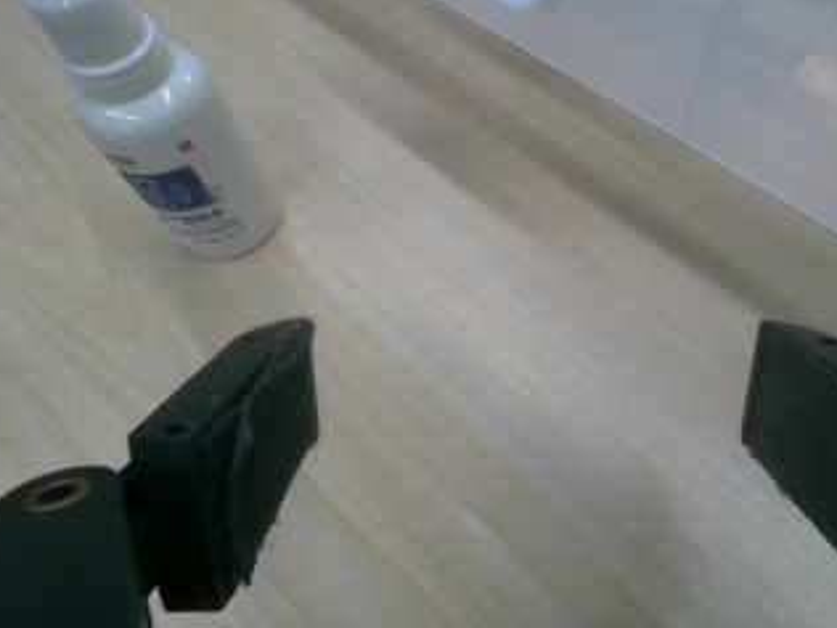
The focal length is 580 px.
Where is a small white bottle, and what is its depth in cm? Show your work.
Pixel: (154, 117)
Edges: (97, 144), (209, 79)
Size in pixels = sqrt((209 - 97)**2 + (144 - 79)**2) = 129 px
Physical size ~ 2.8 cm
Distance from the camera = focal length * physical size / size in pixels = 580 * 2.8 / 129 = 12.6 cm
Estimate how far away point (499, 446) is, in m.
0.138
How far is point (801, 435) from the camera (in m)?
0.082
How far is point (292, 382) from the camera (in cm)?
8.4
